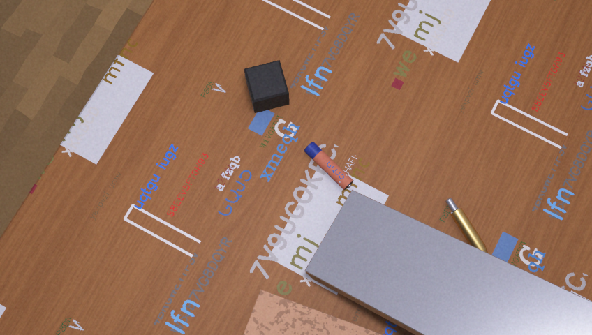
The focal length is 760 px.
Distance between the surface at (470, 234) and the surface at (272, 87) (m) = 0.19
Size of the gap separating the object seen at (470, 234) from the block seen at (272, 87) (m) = 0.14
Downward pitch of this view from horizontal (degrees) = 75
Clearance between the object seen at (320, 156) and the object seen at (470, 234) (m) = 0.07
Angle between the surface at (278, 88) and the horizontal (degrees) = 0
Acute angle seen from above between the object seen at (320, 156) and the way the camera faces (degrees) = 46
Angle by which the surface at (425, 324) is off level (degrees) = 19
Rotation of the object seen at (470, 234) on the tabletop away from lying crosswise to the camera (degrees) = 60
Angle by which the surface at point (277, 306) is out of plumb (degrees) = 80
